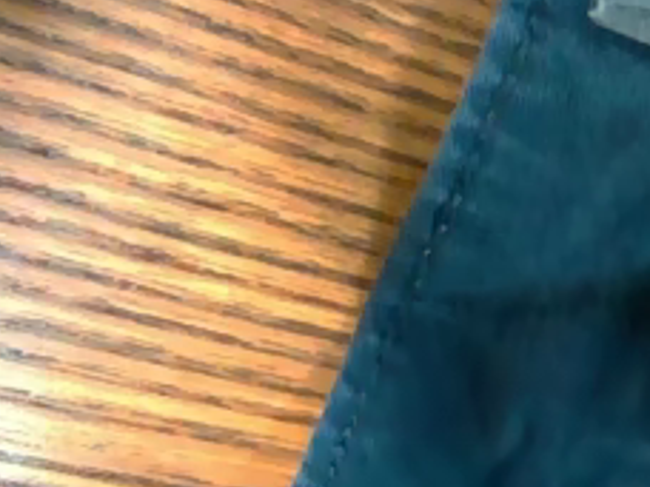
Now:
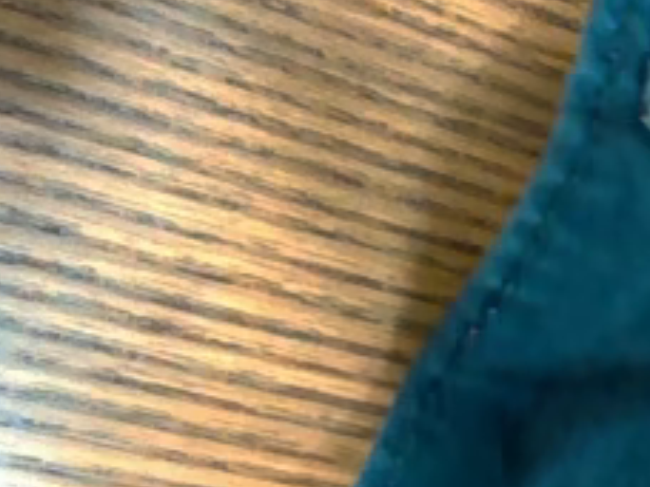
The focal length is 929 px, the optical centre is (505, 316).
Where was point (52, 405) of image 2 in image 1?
[41, 335]
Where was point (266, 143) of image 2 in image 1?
[263, 64]
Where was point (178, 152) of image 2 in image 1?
[171, 71]
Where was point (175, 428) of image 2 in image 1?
[168, 361]
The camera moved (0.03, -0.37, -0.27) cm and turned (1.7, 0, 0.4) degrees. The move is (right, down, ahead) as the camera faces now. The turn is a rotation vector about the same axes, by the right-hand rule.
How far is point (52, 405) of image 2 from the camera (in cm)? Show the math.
In image 1: (41, 335)
Lens distortion: small
Corrected for the turn = (41, 335) rotated by (-1.7, 0, -0.4) degrees = (41, 366)
Disparity in y = 366 − 405 = -39 px
Pixels from centre = 366 − 316 = 50 px
Depth = (focal length × move down − pixels from centre × move ahead) ÷ disparity = (929 × (-0.37) − 50 × (-0.27)) ÷ (-39) = (-343.73 − (-13.5)) ÷ (-39) = -330.23 ÷ (-39) = 8.5 cm
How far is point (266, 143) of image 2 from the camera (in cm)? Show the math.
In image 1: (263, 64)
Lens distortion: small
Corrected for the turn = (263, 64) rotated by (-1.7, 0, -0.4) degrees = (263, 95)
Disparity in y = 95 − 143 = -48 px
Pixels from centre = 95 − 316 = -221 px
Depth = (focal length × move down − pixels from centre × move ahead) ÷ disparity = (929 × (-0.37) − (-221) × (-0.27)) ÷ (-48) = (-343.73 − 59.67) ÷ (-48) = -403.4 ÷ (-48) = 8.4 cm
